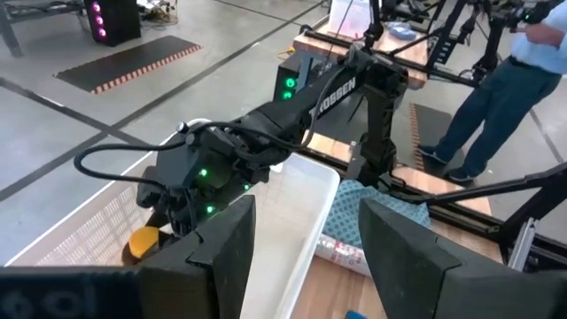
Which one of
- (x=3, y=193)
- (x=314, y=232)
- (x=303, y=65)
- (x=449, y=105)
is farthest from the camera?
(x=449, y=105)

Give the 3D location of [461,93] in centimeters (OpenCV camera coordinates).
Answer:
(213.1, -83.1, 345.3)

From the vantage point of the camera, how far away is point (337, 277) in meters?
0.59

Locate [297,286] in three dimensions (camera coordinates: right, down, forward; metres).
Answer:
(0.014, 0.152, 0.349)

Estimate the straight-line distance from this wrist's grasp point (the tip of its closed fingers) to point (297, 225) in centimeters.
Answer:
50.6

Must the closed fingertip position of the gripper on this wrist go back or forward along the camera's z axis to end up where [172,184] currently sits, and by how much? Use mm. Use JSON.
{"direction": "forward", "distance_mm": 203}

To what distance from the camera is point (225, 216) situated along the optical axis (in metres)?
0.08

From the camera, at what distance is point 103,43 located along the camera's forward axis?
2.86 m

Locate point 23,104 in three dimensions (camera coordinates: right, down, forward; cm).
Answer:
(-188.2, -41.5, 203.8)

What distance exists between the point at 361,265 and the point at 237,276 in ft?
1.83

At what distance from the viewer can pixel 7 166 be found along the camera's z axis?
163.3 cm

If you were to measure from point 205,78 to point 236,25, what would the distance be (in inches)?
62.41

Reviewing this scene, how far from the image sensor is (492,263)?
0.197 feet

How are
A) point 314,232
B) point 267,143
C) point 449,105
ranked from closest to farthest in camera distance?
point 267,143, point 314,232, point 449,105

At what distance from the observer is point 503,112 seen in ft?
5.64

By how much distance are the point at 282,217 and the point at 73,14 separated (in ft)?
13.17

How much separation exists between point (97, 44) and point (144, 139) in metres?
1.63

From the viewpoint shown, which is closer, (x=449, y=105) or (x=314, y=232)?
(x=314, y=232)

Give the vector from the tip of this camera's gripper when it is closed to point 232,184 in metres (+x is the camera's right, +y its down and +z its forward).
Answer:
(-0.078, 0.010, 0.256)

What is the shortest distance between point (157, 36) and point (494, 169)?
362.2cm

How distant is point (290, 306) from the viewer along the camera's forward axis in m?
0.32

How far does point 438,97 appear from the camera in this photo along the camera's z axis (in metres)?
3.24

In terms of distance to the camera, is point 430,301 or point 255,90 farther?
point 255,90

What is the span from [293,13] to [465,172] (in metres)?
3.62

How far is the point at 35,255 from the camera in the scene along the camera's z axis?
0.32m

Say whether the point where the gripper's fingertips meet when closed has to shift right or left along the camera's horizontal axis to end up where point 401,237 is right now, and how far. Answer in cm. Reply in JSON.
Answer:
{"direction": "right", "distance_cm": 2.0}

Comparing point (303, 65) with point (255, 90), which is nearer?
point (303, 65)
